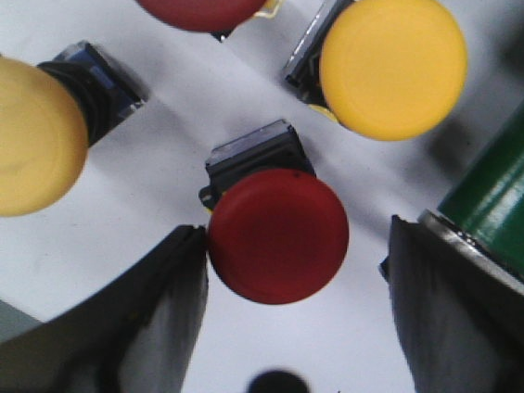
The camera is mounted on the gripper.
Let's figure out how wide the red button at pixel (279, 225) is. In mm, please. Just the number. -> 37
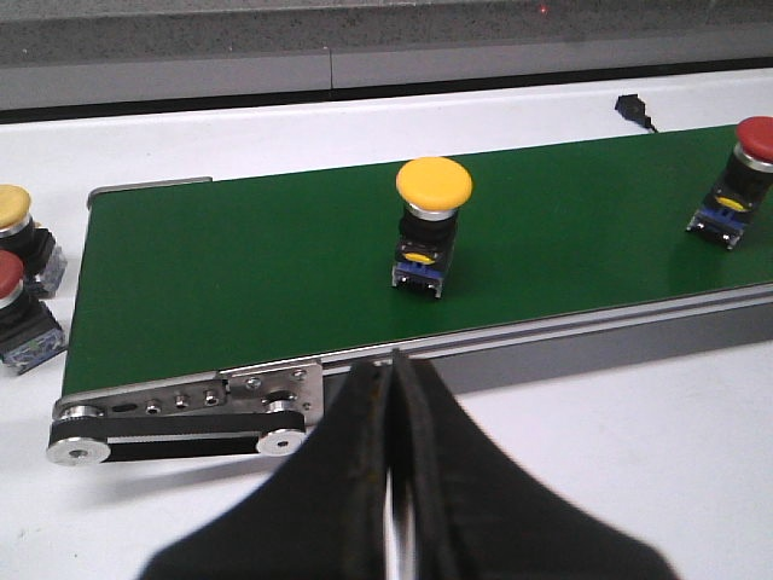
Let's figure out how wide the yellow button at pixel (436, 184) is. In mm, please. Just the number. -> 36
